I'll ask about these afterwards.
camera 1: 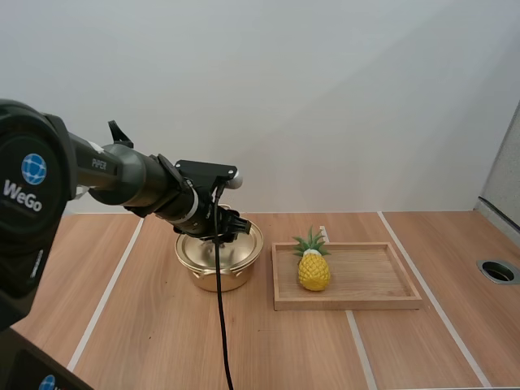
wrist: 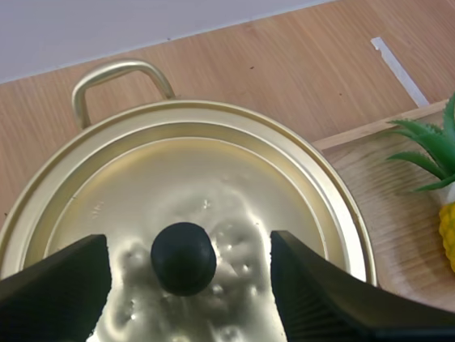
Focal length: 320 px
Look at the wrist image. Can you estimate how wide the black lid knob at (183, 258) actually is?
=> About 2.4 centimetres, judging by the image.
